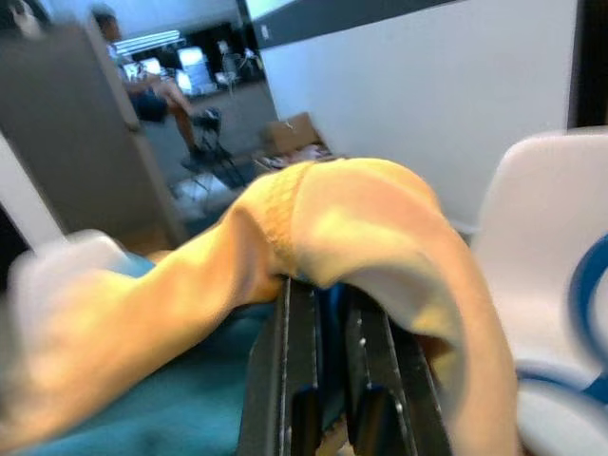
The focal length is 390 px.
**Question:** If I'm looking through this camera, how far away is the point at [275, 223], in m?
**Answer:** Approx. 0.084 m

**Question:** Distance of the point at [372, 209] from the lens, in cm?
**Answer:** Approx. 7.9 cm

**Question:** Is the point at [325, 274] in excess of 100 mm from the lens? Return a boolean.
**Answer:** False

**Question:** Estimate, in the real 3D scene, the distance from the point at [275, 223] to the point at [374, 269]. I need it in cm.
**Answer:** Approx. 2.4 cm

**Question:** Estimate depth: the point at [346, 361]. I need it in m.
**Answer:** Approx. 0.072 m

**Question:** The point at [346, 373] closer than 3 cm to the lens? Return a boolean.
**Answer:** False

